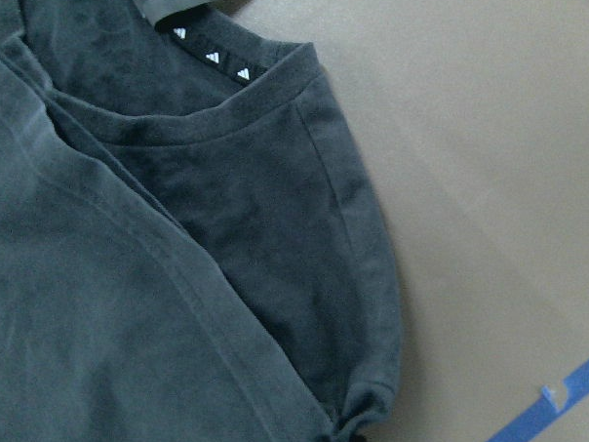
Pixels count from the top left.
[request] how far point (558,281) from point (331,87)
(A) 5.1 inches (B) 3.0 inches
[reply] A
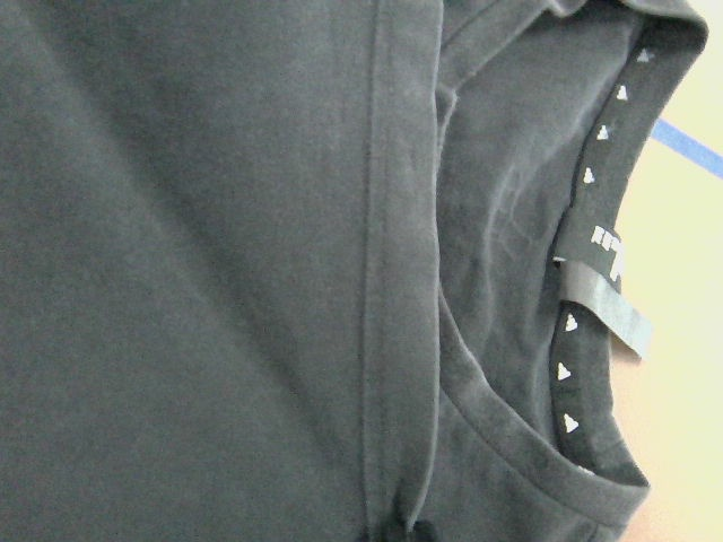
[request] how far point (90,483) from point (549,272)
(A) 12.2 inches (B) 22.4 inches (C) 3.6 inches (D) 6.6 inches
[reply] D
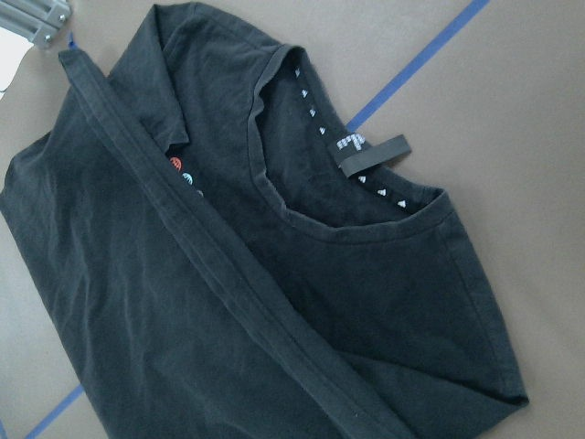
[request] how far point (15,254) from point (564,37)
(A) 49.6 inches (B) 24.5 inches (C) 100.3 inches (D) 202.7 inches
[reply] B
